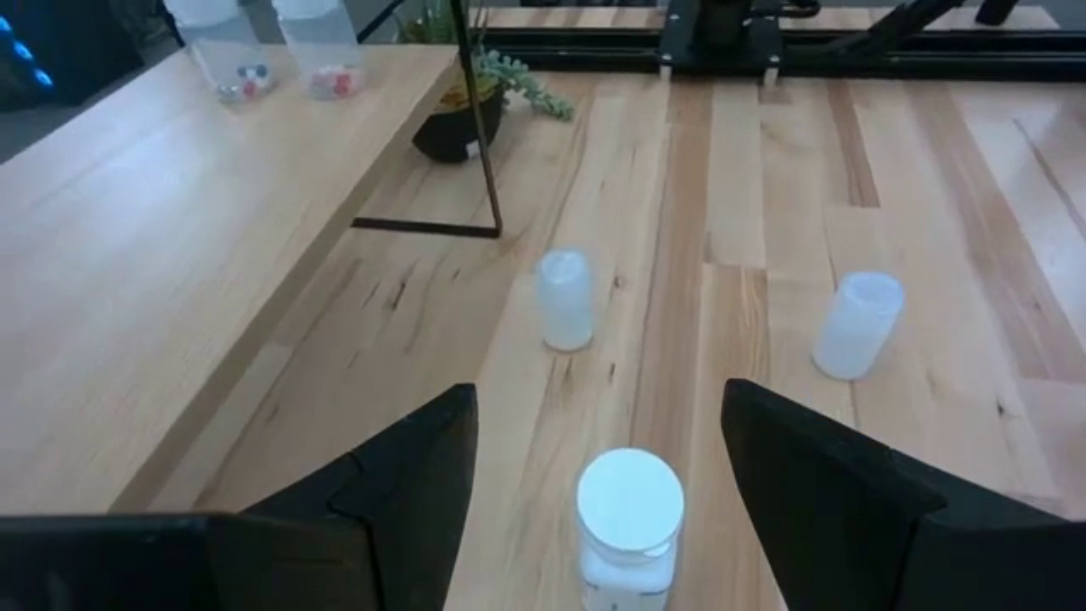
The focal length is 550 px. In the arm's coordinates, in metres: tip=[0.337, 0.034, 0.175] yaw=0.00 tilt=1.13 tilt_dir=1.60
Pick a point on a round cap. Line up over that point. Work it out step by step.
Round cap: at (628, 486)
Spot straight below the gripper: below the image
Gap right in the image ≈ 0.013 m
Gap up in the image ≈ 0.034 m
Image right, in the arm's axes = (cos(yaw), sin(yaw)) = (cos(0.00), sin(0.00)) = (1.000, 0.000)
Image up, in the arm's axes = (-sin(yaw), cos(yaw)) = (0.000, 1.000)
Move = gap right * image right + gap up * image up = 0.013 * (1.000, 0.000) + 0.034 * (0.000, 1.000) = (0.013, 0.034) m
Goal = tip + move = (0.337, 0.034) + (0.013, 0.034) = (0.350, 0.068) m
Distance to move = sqrt(0.013^2 + 0.034^2) = 0.036 m
Already lined up (within 0.02 m)? 0.036 >= 0.02, so no
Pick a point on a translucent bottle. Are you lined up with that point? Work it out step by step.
Translucent bottle: at (323, 41)
Spot straight below the gripper: below the image
Gap right in the image ≈ -0.130 m
Gap up in the image ≈ 0.237 m
Image right, in the arm's axes = (cos(yaw), sin(yaw)) = (cos(0.00), sin(0.00)) = (1.000, 0.000)
Image up, in the arm's axes = (-sin(yaw), cos(yaw)) = (0.000, 1.000)
Move = gap right * image right + gap up * image up = -0.130 * (1.000, 0.000) + 0.237 * (0.000, 1.000) = (-0.130, 0.237) m
Goal = tip + move = (0.337, 0.034) + (-0.130, 0.237) = (0.207, 0.271) m
Distance to move = sqrt((-0.130)^2 + 0.237^2) = 0.270 m
Lined up (within 0.02 m)? 0.270 >= 0.02, so no
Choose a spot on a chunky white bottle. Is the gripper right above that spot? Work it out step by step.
Chunky white bottle: at (869, 299)
Spot straight below the gripper: below the image
Gap right in the image ≈ 0.151 m
Gap up in the image ≈ 0.145 m
Image right, in the arm's axes = (cos(yaw), sin(yaw)) = (cos(0.00), sin(0.00)) = (1.000, 0.000)
Image up, in the arm's axes = (-sin(yaw), cos(yaw)) = (0.000, 1.000)
Move = gap right * image right + gap up * image up = 0.151 * (1.000, 0.000) + 0.145 * (0.000, 1.000) = (0.151, 0.145) m
Goal = tip + move = (0.337, 0.034) + (0.151, 0.145) = (0.488, 0.179) m
Distance to move = sqrt(0.151^2 + 0.145^2) = 0.209 m
Lined up (within 0.02 m)? 0.209 >= 0.02, so no
